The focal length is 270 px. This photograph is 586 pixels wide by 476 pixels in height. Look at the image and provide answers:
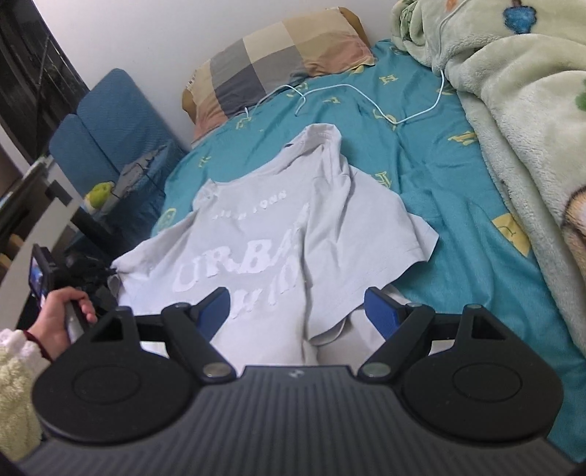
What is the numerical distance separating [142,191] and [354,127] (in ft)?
2.91

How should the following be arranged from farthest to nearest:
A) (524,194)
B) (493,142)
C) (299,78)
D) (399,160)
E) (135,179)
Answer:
1. (135,179)
2. (299,78)
3. (399,160)
4. (493,142)
5. (524,194)

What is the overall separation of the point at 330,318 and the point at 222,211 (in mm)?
310

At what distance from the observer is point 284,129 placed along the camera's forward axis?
62.1 centimetres

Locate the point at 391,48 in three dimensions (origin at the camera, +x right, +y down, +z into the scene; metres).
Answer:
(0.305, -0.572, 0.707)

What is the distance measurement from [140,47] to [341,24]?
3.093ft

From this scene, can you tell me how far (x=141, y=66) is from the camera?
101.7cm

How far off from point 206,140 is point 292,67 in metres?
0.40

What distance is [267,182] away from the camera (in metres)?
0.48

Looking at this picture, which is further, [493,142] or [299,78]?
[299,78]

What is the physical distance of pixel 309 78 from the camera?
2.704ft

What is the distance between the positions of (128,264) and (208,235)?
0.21m

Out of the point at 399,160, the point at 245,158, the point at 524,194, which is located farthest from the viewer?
the point at 245,158

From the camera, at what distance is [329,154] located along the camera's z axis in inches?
14.88

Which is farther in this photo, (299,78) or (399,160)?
(299,78)

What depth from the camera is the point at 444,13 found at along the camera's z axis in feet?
1.01

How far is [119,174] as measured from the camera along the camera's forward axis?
1.24 meters

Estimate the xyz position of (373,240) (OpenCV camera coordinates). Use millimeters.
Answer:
(69, 14, 243)

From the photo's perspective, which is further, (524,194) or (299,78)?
(299,78)

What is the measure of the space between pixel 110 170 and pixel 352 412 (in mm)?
1590

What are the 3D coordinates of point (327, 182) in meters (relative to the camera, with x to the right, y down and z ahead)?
(0.039, -0.054, 0.346)

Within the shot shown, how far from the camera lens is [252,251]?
0.37 m

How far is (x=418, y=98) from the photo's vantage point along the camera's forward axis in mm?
481
